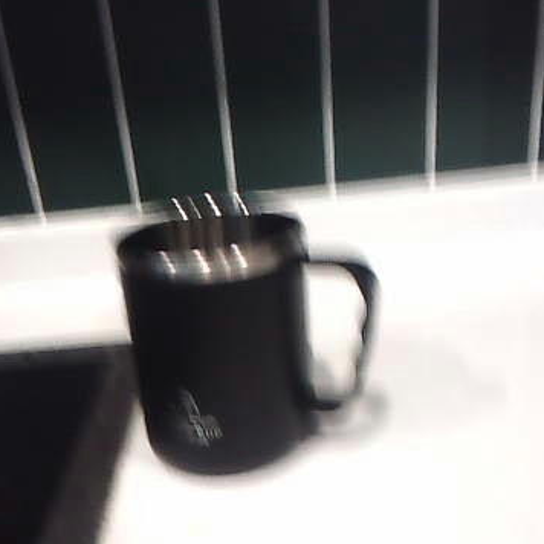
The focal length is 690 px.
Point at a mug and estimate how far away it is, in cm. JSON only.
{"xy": [214, 281], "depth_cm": 27.1}
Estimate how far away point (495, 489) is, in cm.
29.4
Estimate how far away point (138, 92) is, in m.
0.52
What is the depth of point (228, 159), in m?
0.54
